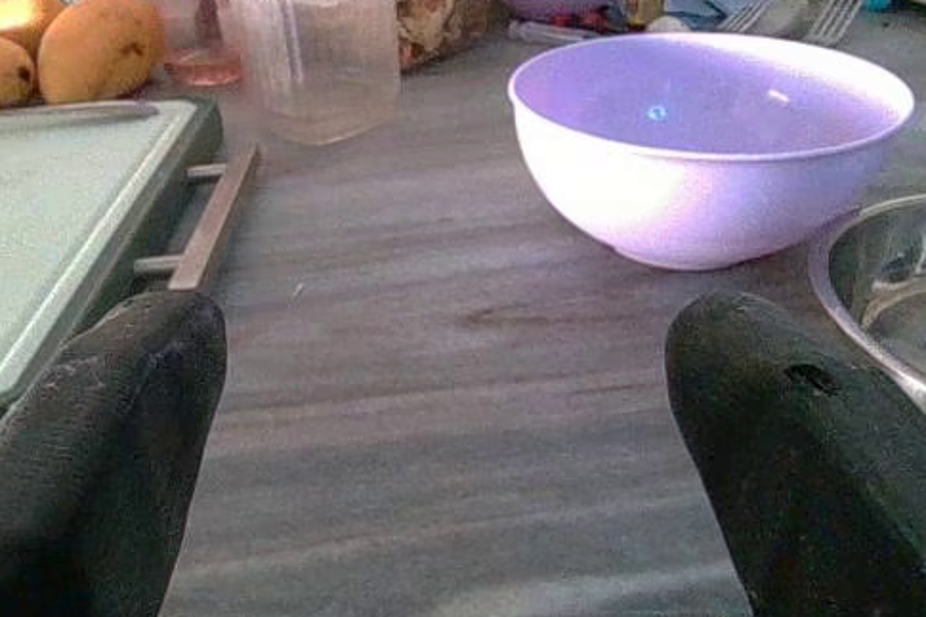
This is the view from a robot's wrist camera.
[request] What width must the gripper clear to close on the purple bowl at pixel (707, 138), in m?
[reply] Just about 0.114 m.
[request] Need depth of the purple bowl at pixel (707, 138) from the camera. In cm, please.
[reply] That's 32.0 cm.
